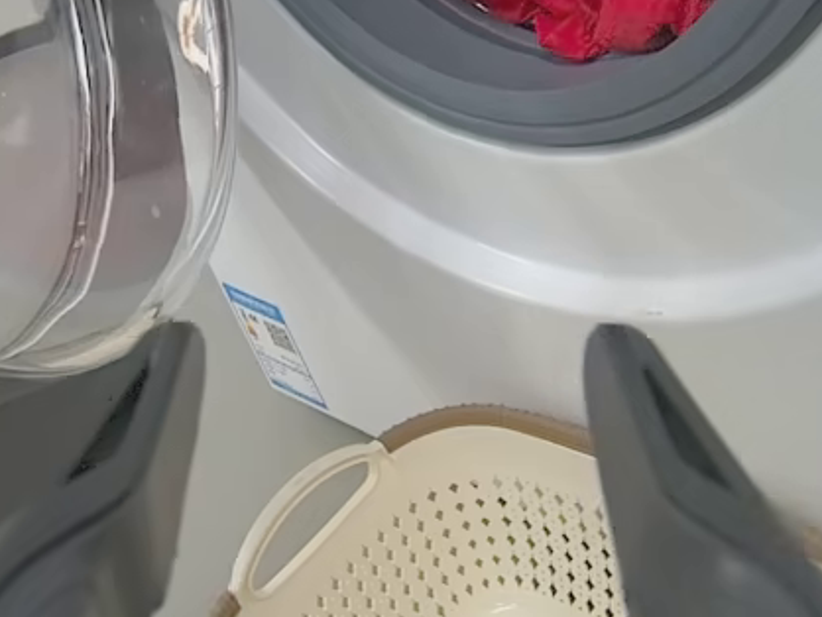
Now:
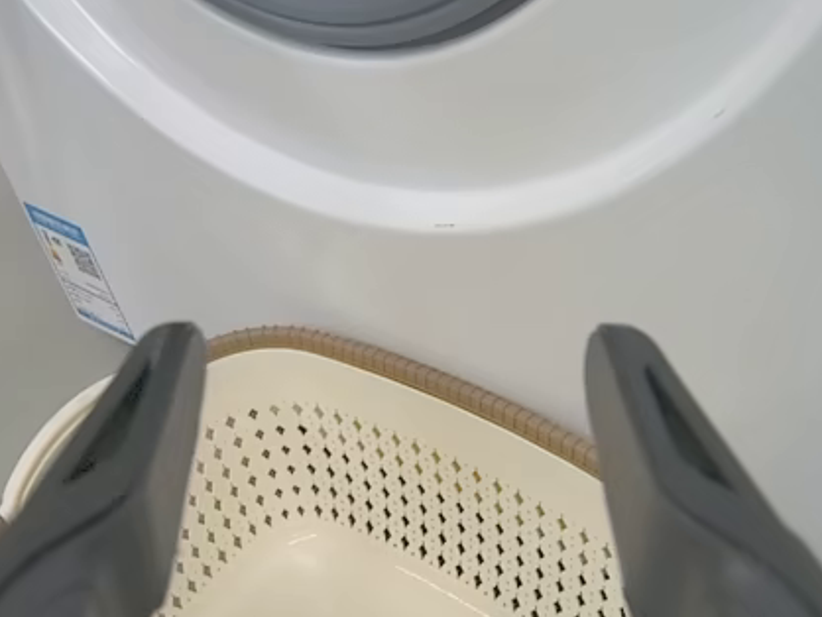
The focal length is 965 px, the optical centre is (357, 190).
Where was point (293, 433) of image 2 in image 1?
[493, 505]
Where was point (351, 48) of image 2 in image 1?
[548, 141]
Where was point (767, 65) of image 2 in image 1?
out of view
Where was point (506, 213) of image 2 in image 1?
[716, 302]
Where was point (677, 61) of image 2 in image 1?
out of view
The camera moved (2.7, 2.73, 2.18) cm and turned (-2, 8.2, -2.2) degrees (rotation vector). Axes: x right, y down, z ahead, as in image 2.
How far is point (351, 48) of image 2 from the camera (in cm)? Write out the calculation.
In image 1: (548, 141)
Lens distortion: small
With the camera's turn undone = (548, 141) rotated by (2, -8.2, 2.2) degrees = (410, 113)
Parallax in y = 113 - 48 = 65 px
Pixels from centre = 113 - 190 = -77 px
Depth = (focal length × move down - pixels from centre × move ahead) / parallax = (965 × 2.73 - (-77) × 2.18) / 65 = (2634.45 - (-167.86)) / 65 = 2802.31 / 65 = 43.1 cm
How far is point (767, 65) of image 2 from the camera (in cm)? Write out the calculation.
In image 1: out of view, so can't triangulate
Estimated depth ≈ 28.4 cm
